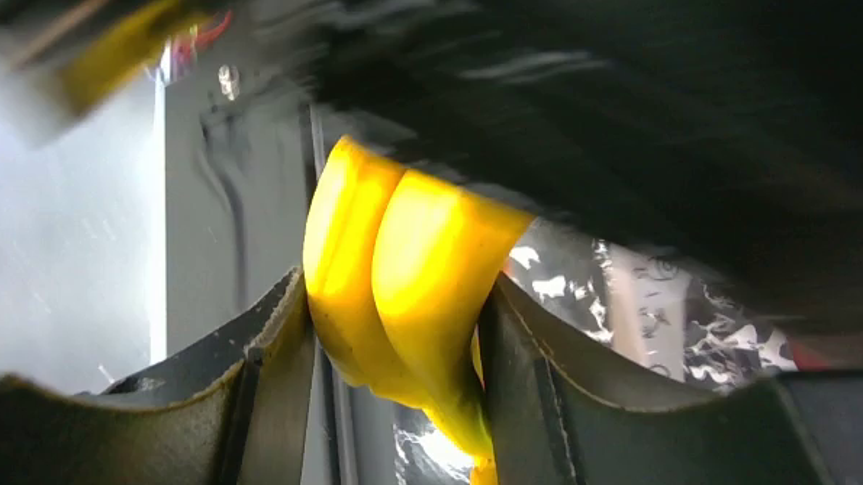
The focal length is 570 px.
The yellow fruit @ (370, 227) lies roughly 3.8 cm from the fingertips.
